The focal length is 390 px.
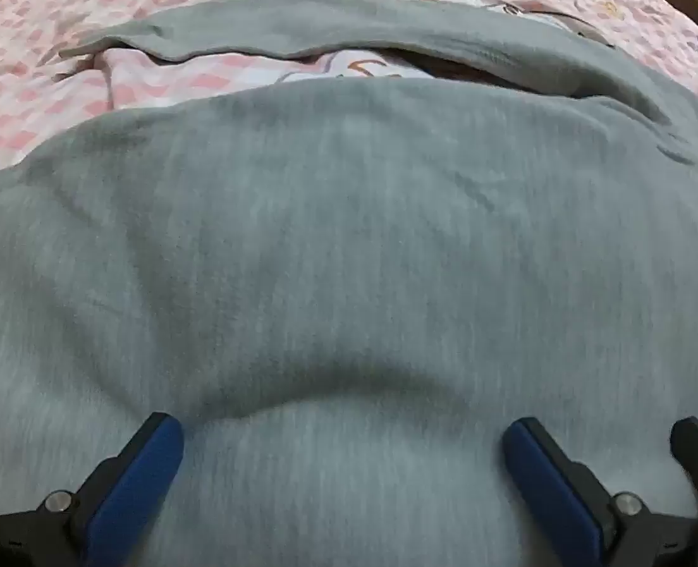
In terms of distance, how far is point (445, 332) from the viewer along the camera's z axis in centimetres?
9.8

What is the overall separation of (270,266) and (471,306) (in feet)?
0.176

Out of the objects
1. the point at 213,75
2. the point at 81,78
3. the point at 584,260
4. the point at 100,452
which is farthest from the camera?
the point at 81,78

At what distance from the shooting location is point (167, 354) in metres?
0.094

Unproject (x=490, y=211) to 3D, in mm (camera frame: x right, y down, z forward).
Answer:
(41, -21, 106)

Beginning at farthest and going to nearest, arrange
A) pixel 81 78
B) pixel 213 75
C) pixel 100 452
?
pixel 81 78 > pixel 213 75 > pixel 100 452

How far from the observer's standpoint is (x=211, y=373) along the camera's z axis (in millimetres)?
93

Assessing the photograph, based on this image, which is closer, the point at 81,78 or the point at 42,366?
the point at 42,366

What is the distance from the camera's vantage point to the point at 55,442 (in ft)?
0.269

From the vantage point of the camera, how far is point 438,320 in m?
0.098

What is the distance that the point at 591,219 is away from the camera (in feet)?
0.358

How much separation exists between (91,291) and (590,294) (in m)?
0.148

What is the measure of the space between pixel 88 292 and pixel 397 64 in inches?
6.10

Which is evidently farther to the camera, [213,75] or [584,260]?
[213,75]

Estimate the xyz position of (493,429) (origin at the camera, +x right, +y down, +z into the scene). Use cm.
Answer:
(3.9, 3.8, 9.3)

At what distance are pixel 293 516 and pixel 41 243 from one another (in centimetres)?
11.4

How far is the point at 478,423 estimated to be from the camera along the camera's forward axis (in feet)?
0.305

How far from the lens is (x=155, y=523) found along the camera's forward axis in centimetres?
7.6

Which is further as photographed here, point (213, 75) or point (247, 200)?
point (213, 75)

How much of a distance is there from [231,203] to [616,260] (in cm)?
12.0

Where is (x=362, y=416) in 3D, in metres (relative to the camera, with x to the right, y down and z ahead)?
(0.003, 0.032, 0.091)

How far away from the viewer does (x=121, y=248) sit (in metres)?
0.100
